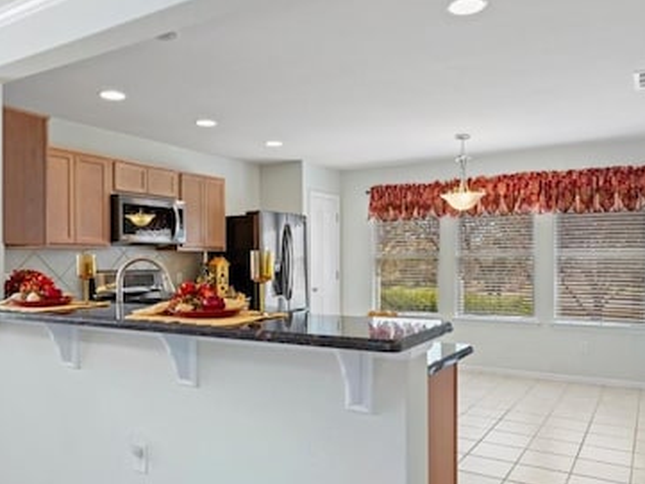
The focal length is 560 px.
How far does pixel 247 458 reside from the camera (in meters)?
1.94

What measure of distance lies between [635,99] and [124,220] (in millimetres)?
4147

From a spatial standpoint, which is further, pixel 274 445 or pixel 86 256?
pixel 86 256

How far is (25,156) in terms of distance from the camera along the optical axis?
3.43 m

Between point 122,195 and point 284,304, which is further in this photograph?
point 284,304

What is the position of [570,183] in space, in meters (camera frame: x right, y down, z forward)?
(2.57, -0.60, 5.86)

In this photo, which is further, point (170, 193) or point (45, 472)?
point (170, 193)

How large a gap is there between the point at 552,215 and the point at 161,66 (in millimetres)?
4374

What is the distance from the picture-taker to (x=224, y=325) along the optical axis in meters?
1.83

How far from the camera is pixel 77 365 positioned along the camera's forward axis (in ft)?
7.93

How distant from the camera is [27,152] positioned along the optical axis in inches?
135

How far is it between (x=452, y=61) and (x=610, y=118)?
2.20m

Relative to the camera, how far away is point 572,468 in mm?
3463

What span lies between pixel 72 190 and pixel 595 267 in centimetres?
511

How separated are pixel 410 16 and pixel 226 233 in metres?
3.77

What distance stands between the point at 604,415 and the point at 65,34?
477 cm

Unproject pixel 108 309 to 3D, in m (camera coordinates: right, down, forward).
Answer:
(-0.98, 0.31, 2.50)

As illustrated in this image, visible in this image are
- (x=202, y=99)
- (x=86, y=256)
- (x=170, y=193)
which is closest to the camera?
(x=86, y=256)

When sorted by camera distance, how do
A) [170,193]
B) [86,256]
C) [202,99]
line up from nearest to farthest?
[86,256] < [202,99] < [170,193]

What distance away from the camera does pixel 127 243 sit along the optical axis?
4.94 metres

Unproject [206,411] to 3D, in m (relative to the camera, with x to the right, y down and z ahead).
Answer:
(-0.44, 0.64, 2.04)

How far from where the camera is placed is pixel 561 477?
3.33 metres

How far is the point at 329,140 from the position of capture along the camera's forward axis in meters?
5.56
